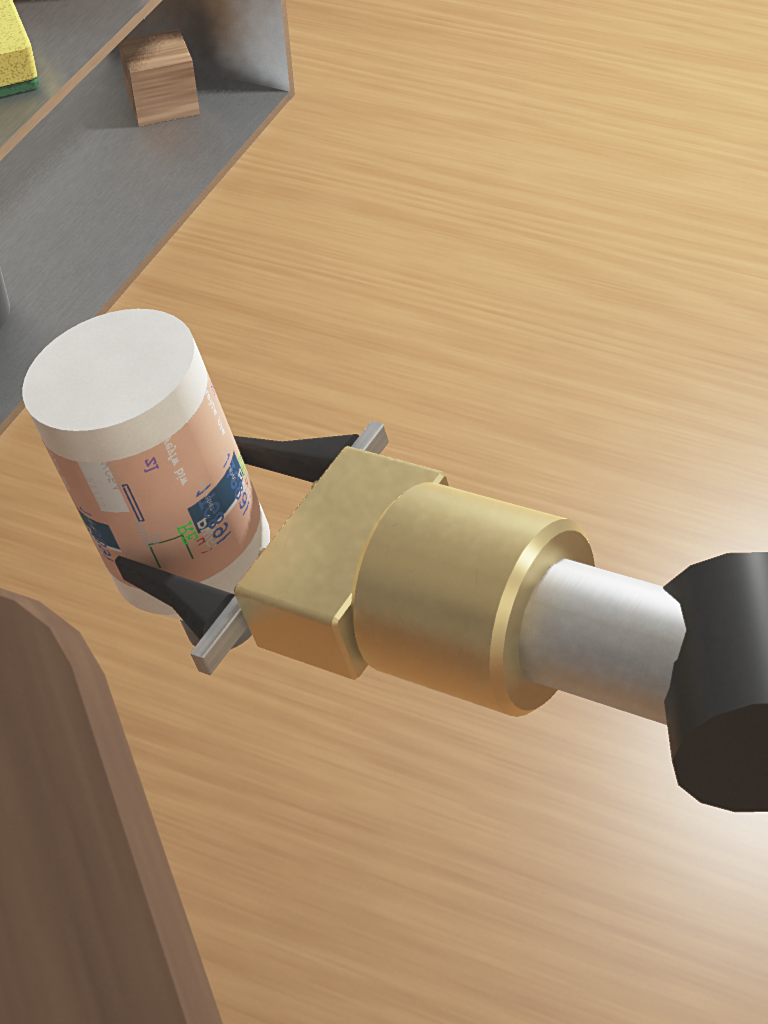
### please estimate depth for the bottle at [147, 452]
(A) 617 millimeters
(B) 393 millimeters
A

### What's the distance from my viewpoint to the point at [102, 619]?
(A) 987 millimeters
(B) 563 millimeters
(C) 321 millimeters
A

### From the camera, how far is the point at [364, 510]?
(A) 417 millimeters
(B) 626 millimeters
B

### Estimate how far the point at [364, 510] lies from the point at [423, 690] in the physical scene.
(A) 162 millimeters
(B) 39 millimeters
(C) 331 millimeters
(D) 80 millimeters
C

### From this vantage point, how far off is the point at [122, 336]?
(A) 358 millimeters
(B) 639 millimeters
B

### Can you tell me which is farther away, the point at [259, 287] or the point at [427, 571]?
(A) the point at [427, 571]
(B) the point at [259, 287]
B

### Q: distance between the point at [122, 336] and the point at [607, 678]?
(A) 210 millimeters
(B) 304 millimeters
(C) 146 millimeters
A

